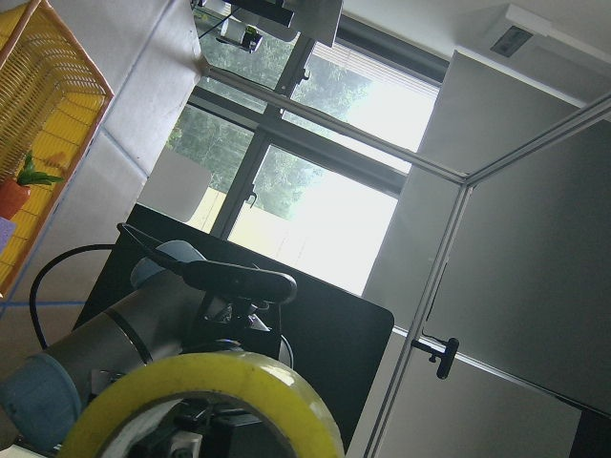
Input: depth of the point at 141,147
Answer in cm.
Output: around 119.3 centimeters
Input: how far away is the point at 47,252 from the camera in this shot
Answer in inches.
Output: around 36.5 inches
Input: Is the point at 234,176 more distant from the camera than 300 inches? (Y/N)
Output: N
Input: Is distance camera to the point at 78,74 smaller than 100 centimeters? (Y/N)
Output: Y
